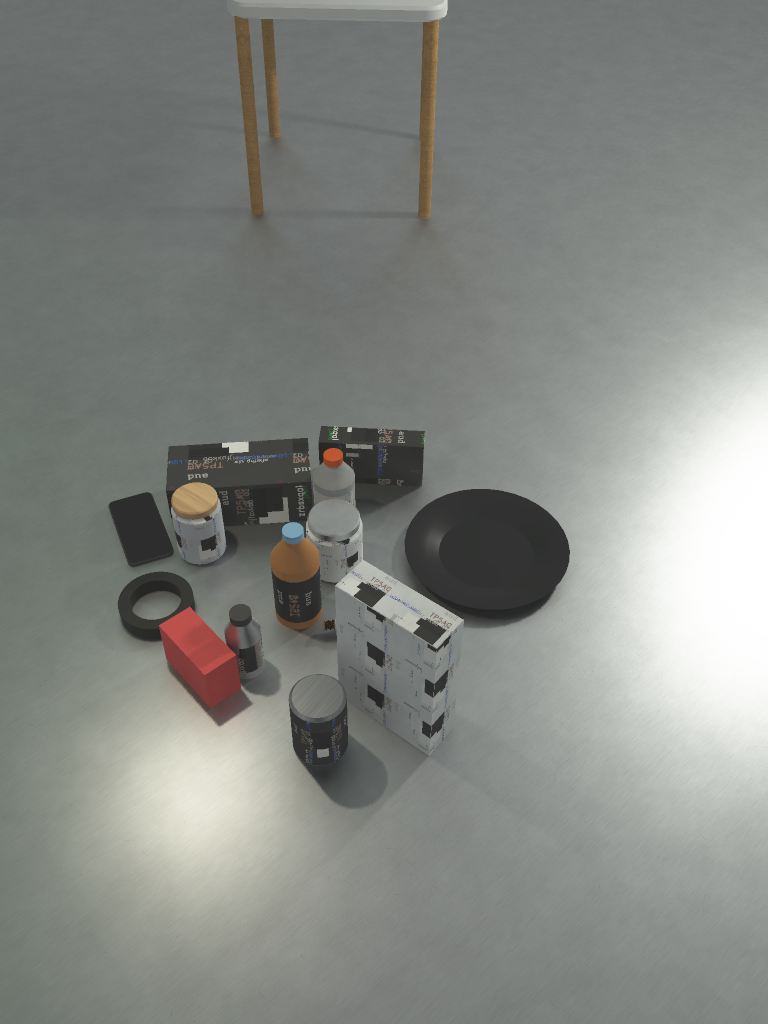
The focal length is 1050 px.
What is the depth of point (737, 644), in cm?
154.0
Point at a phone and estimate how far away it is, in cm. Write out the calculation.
Location: (140, 529)
Edge pixels: (119, 536), (162, 521)
Span in pixels = sqrt((162 - 119)**2 + (536 - 521)**2) = 46 px
Physical span ~ 7.0 cm
Distance = focal length * physical span / span in pixels = 1050 * 7.0 / 46 = 159.8 cm
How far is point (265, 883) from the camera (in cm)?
127.7
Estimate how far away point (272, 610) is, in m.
1.578
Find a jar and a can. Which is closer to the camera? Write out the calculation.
Jar: pixel (336, 537), depth ~ 154.5 cm
Can: pixel (319, 719), depth ~ 131.5 cm
Depths: 131.5 < 154.5
Answer: can
